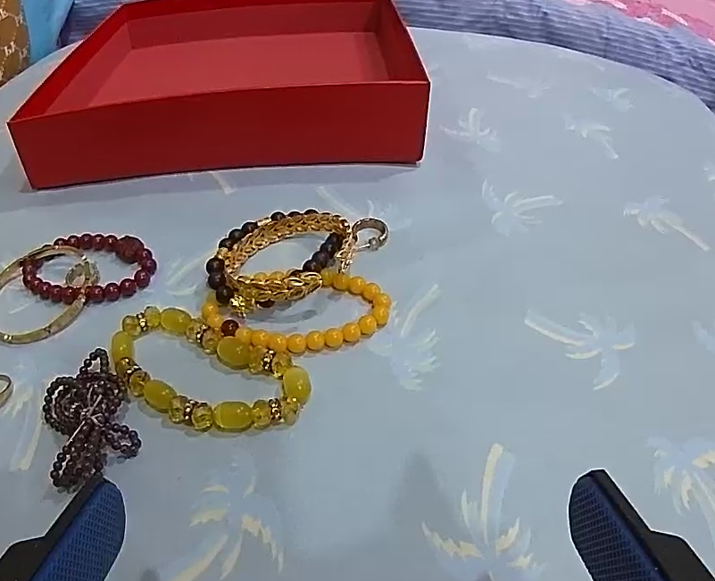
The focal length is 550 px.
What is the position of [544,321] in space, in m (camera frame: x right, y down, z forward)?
(0.080, 0.013, 0.230)

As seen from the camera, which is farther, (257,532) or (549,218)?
(549,218)

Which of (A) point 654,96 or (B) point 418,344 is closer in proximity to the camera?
(B) point 418,344

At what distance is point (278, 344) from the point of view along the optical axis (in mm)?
214

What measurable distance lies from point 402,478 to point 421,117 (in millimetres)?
190

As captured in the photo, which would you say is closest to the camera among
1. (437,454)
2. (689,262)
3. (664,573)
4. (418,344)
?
(664,573)

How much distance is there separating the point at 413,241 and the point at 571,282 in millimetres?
78

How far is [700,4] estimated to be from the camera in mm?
672

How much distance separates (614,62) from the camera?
470 millimetres

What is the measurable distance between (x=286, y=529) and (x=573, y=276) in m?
0.173

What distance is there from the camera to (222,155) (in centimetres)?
29.5

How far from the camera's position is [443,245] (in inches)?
10.34

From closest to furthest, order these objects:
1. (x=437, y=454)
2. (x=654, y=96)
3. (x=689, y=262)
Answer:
(x=437, y=454) → (x=689, y=262) → (x=654, y=96)

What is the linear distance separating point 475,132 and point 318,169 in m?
0.109

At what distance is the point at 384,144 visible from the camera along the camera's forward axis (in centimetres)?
29.7

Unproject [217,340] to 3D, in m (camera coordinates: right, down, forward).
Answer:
(-0.055, 0.019, 0.214)

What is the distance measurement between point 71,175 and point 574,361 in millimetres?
287

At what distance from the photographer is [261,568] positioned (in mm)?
155

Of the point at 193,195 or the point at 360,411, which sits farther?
the point at 193,195

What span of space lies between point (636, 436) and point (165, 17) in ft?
1.599

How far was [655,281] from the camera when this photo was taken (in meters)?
0.249

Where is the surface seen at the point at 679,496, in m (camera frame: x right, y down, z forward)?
(0.121, 0.074, 0.170)

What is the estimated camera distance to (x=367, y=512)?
0.170 m
